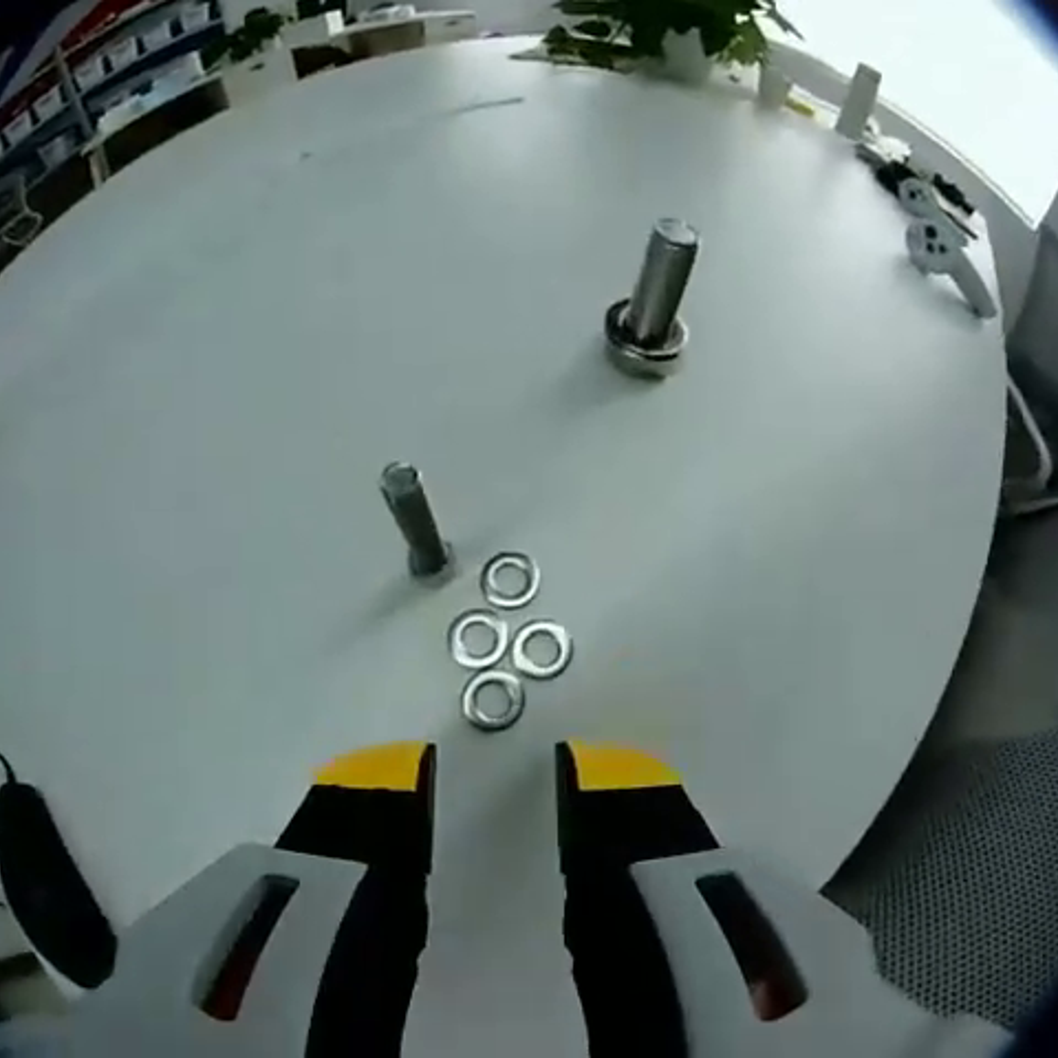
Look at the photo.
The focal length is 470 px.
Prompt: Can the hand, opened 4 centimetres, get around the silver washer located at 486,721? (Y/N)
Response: Y

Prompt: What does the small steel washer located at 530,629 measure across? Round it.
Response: Roughly 2 centimetres

